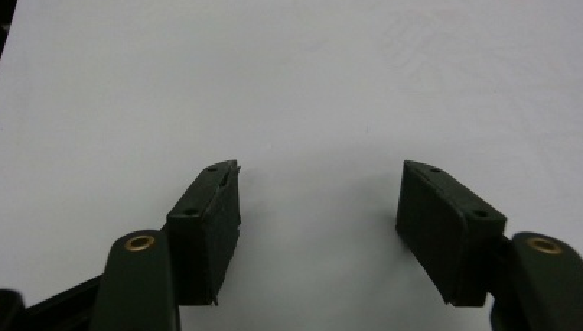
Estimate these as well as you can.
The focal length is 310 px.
The real-world distance between the point at [345, 178] and the point at [220, 116] is approximately 6.4 centimeters.
The point at [126, 184] and the point at [93, 99] sit about 5.6 centimeters from each other.
Measured from the camera, the point at [423, 130] is 13.5 centimeters away.
